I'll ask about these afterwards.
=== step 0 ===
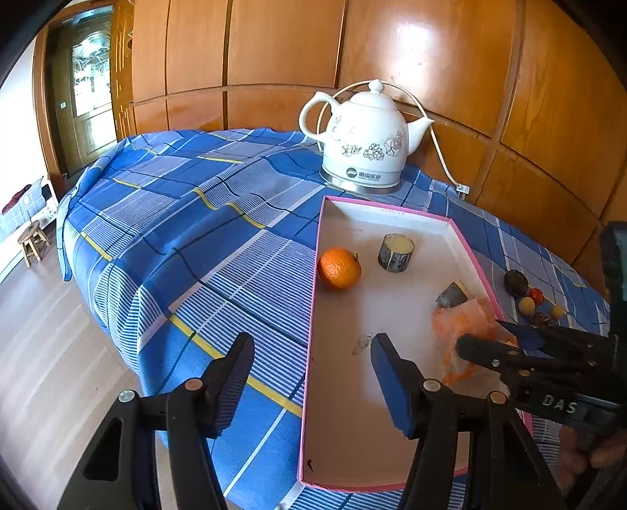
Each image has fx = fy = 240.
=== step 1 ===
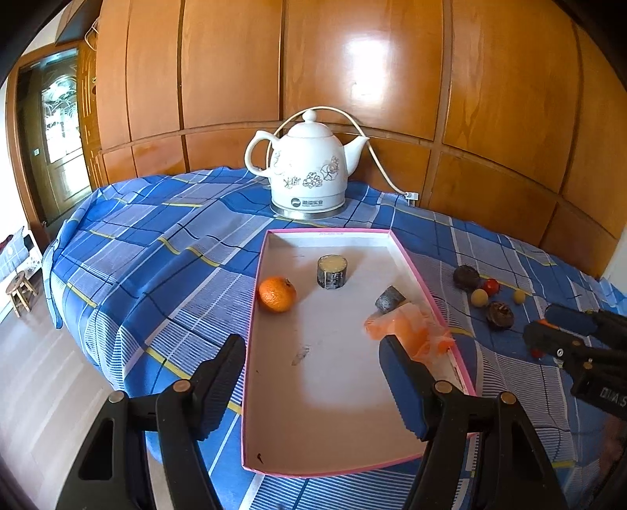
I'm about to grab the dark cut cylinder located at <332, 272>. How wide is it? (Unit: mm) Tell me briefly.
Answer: Somewhere near 35 mm.
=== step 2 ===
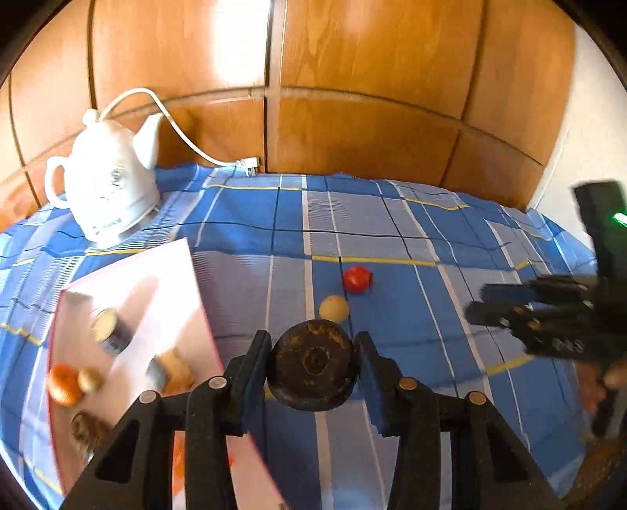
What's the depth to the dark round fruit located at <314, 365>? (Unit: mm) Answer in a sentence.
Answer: It's roughly 100 mm from the lens.
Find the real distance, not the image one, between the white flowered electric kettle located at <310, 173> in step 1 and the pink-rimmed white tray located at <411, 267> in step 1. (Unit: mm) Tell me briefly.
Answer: Close to 228 mm.
